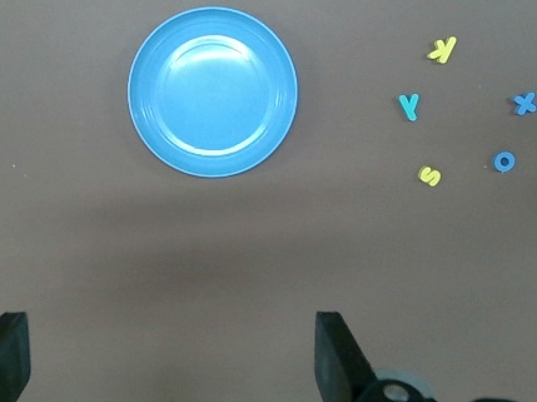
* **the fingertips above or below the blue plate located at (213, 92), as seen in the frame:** Below
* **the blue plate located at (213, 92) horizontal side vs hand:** Right
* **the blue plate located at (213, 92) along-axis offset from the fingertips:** 43 cm
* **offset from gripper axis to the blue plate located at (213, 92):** Right 2 cm; up 8 cm
